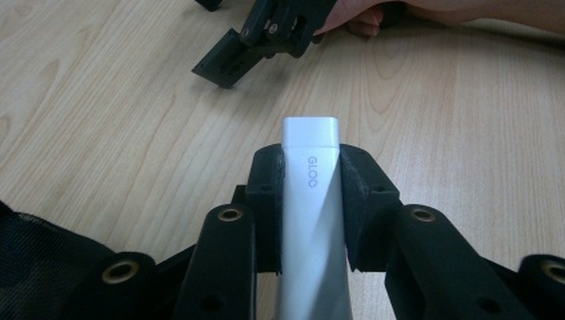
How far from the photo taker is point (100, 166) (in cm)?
16.6

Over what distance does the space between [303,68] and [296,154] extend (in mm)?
120

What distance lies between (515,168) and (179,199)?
0.634 feet

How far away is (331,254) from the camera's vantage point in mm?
86

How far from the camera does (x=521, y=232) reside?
0.496 feet

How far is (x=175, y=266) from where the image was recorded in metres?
0.07

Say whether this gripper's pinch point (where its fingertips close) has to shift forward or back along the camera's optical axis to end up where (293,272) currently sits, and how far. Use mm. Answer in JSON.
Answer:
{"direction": "back", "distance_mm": 29}

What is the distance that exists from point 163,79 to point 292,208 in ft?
0.50

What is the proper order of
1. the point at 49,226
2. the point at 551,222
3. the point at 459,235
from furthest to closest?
1. the point at 551,222
2. the point at 49,226
3. the point at 459,235

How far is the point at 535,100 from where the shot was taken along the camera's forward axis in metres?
0.19

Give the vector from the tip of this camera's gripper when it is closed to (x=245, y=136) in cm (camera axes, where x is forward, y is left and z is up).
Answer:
(6.2, 3.2, 2.2)

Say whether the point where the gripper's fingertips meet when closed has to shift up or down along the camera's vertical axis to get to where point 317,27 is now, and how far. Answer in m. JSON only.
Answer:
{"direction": "up", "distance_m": 0.075}

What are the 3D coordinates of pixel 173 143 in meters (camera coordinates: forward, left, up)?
(0.173, 0.065, 0.010)

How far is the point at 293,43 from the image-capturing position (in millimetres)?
142

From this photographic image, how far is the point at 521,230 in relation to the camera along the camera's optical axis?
0.15 meters

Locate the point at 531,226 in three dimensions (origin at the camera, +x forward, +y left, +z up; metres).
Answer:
(0.153, -0.132, -0.035)

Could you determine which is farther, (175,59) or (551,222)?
(175,59)

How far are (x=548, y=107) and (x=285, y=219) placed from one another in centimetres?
20.5

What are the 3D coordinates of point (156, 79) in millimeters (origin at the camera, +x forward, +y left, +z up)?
(195, 85, 55)

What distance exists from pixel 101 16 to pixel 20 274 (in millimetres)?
212

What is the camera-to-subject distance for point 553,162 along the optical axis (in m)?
0.17

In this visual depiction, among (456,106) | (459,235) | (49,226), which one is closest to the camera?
(459,235)

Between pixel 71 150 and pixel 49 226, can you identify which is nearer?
pixel 49 226

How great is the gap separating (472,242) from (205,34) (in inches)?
8.57

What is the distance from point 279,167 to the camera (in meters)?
0.09

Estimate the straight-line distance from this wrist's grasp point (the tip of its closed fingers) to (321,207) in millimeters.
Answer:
24
